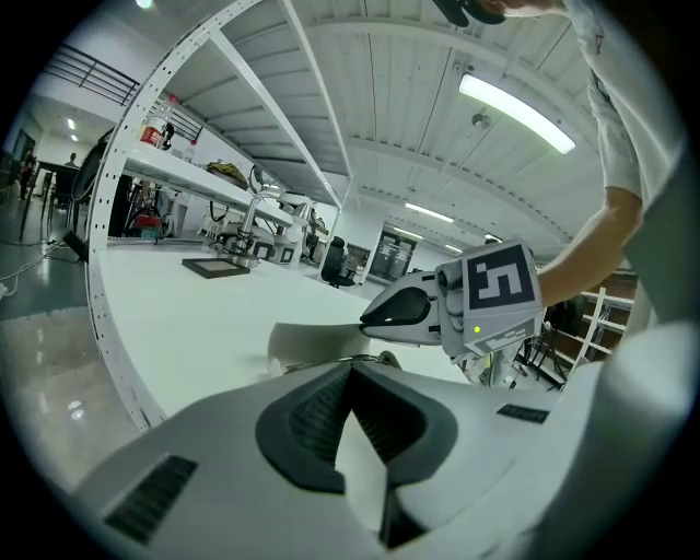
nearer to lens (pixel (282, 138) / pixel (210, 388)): pixel (210, 388)
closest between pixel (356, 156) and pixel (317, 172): pixel (317, 172)
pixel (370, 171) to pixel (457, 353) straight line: 155.6 inches
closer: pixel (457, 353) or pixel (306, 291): pixel (457, 353)
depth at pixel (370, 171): 127.6 inches
